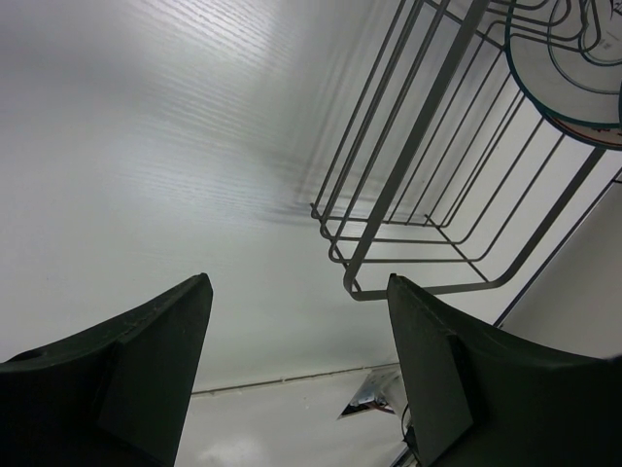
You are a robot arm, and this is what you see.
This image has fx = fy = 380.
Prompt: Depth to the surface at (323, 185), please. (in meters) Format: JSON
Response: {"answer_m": 0.353}

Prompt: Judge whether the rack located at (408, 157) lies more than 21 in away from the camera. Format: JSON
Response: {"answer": false}

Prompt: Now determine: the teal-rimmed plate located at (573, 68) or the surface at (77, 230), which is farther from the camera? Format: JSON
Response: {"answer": "teal-rimmed plate located at (573, 68)"}

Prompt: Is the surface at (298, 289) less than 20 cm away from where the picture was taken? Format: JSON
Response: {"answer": false}

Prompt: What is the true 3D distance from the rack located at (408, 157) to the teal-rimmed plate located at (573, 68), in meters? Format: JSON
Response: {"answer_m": 0.208}

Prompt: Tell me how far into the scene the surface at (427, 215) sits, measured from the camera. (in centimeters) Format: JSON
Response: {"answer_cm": 45.9}

